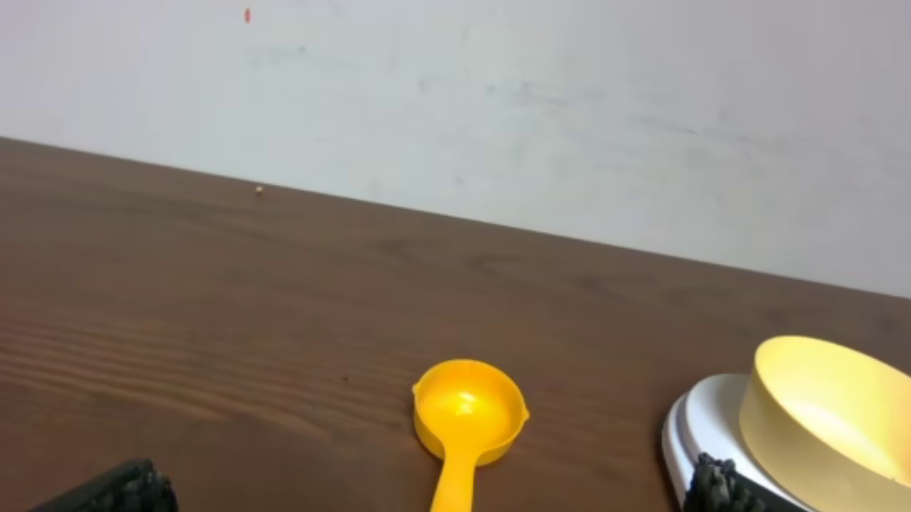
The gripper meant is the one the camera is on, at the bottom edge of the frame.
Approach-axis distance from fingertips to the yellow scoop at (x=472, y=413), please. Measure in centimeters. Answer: 21 cm
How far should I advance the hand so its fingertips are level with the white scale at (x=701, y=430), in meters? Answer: 0.18 m
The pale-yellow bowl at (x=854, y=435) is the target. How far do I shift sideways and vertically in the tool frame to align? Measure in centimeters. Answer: right by 25 cm, down by 14 cm
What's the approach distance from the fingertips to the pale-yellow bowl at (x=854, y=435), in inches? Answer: 7 in
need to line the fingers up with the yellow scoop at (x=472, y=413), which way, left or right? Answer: right
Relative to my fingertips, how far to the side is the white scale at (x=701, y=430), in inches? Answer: right by 6 in
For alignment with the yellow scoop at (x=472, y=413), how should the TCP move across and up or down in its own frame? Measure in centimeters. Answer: right by 2 cm, down by 14 cm
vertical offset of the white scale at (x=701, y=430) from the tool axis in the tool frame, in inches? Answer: down by 5 in
